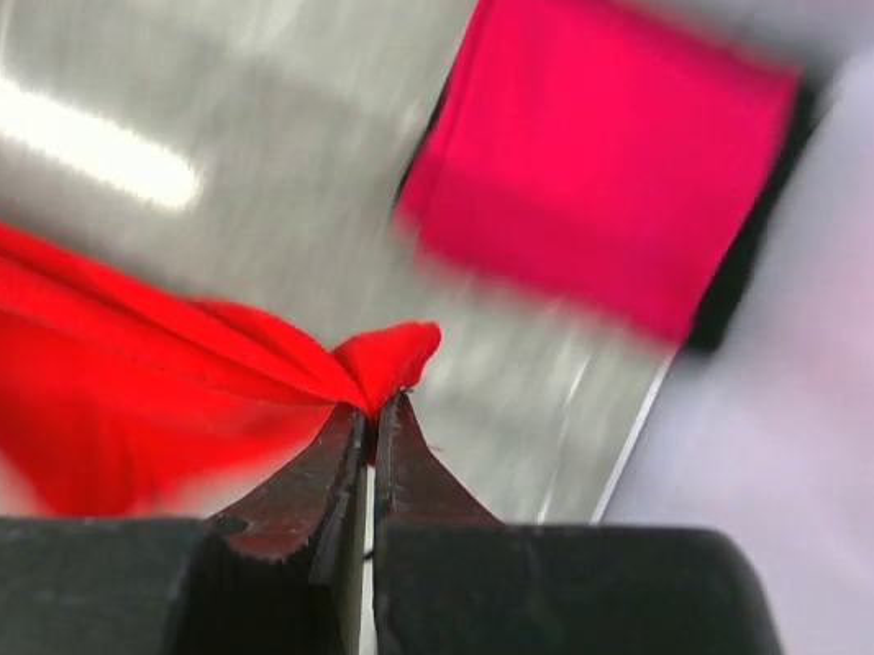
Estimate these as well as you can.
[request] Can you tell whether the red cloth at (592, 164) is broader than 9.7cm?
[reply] yes
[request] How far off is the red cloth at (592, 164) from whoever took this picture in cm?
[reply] 44.5cm
